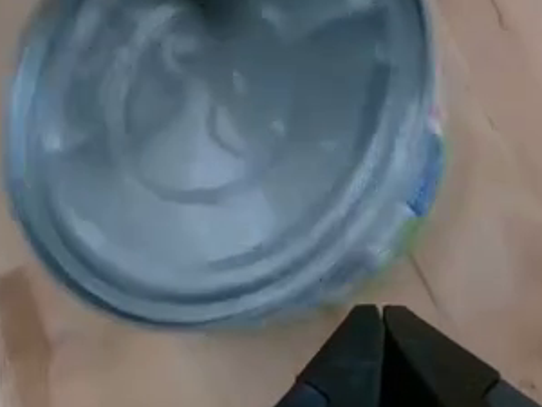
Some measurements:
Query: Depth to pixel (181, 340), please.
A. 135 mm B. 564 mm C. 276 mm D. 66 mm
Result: A.
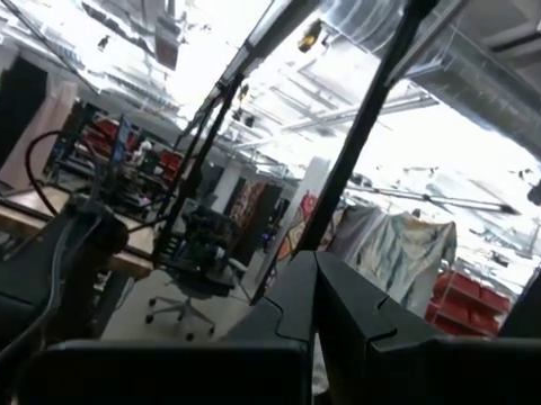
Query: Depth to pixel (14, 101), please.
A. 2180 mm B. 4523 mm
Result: B.
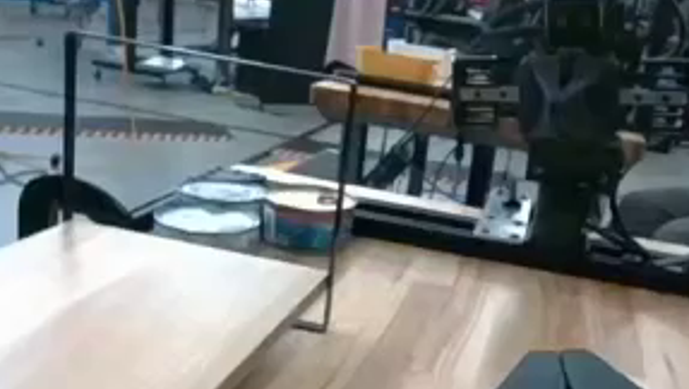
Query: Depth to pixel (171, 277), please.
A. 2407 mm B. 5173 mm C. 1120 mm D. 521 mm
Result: D.
